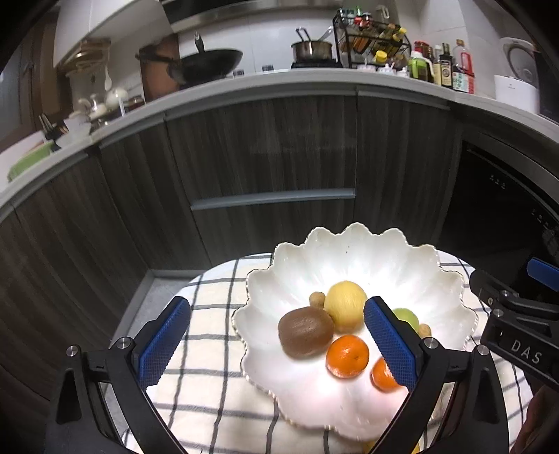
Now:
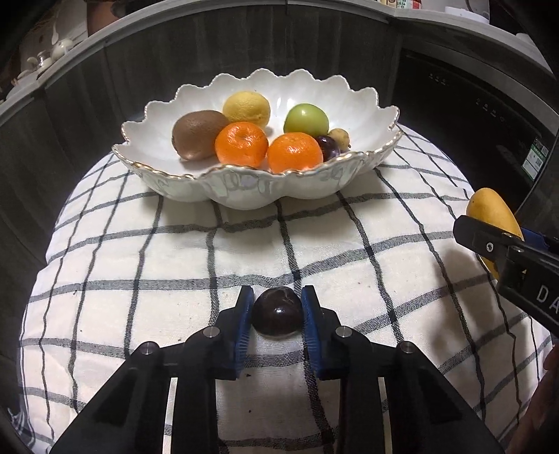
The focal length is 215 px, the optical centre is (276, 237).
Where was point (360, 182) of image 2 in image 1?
hidden
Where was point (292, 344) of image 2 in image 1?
out of view
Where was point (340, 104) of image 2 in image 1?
[427, 280]
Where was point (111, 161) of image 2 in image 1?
[198, 302]
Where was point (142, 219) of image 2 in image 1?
[261, 403]
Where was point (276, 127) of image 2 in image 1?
hidden
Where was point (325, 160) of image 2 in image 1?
hidden
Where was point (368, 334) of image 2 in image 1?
out of view
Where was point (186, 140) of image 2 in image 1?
[303, 350]
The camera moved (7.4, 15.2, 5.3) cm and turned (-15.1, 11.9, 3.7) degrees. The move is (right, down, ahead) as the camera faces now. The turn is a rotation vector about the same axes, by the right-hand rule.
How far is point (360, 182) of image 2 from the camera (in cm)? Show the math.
Same point in image 1: hidden, so can't triangulate
Estimated depth ≈ 19.7 cm
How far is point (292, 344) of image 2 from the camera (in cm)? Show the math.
Same point in image 1: out of view, so can't triangulate
Estimated depth ≈ 11.1 cm
